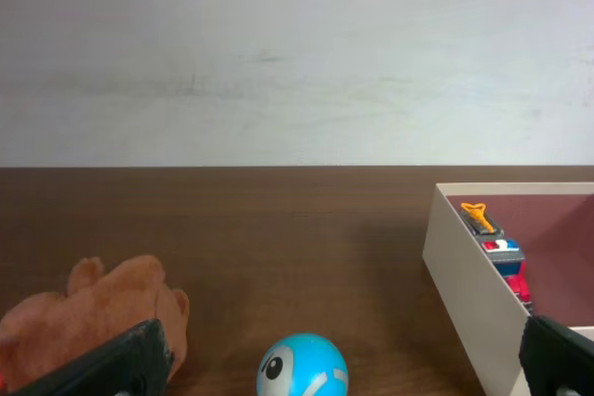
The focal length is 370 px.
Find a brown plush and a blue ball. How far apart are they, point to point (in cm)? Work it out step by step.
Brown plush: at (59, 324), depth ≈ 22.2 cm
Blue ball: at (303, 369), depth ≈ 22.0 cm
Offset in the image plane ≈ 15.1 cm
Depth offset = 22.2 − 22.0 = 0.2 cm
Straight-line distance = √(offset in the image plane² + depth offset²) = √(15.1² + 0.2²) = 15.1 cm
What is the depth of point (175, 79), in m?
0.53
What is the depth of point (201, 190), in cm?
52.5
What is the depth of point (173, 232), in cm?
43.2
